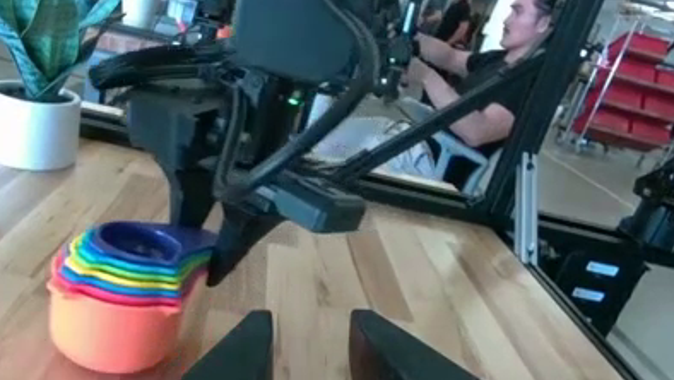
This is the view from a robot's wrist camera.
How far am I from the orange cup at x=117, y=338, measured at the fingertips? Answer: Around 0.228m
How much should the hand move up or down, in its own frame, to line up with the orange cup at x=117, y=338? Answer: Down: 0.104m
